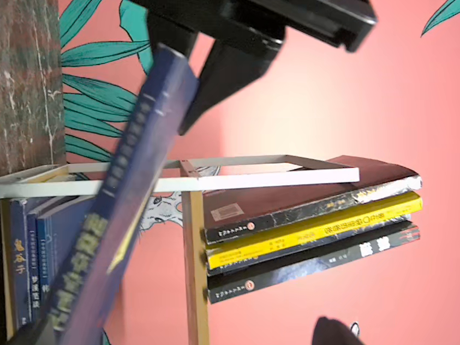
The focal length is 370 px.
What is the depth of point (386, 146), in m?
0.725
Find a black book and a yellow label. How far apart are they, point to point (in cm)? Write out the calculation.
Black book: pixel (237, 283), depth ≈ 33.9 cm
Yellow label: pixel (375, 212), depth ≈ 34.4 cm
Gap in the image plane ≈ 14.3 cm
Depth gap = 34.4 - 33.9 = 0.5 cm
Total distance = sqrt(gap in the image plane^2 + depth gap^2) = sqrt(14.3^2 + 0.5^2) = 14.3 cm
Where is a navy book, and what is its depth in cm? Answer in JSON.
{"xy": [88, 280], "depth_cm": 11.5}
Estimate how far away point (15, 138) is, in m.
0.435
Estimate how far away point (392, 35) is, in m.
0.720
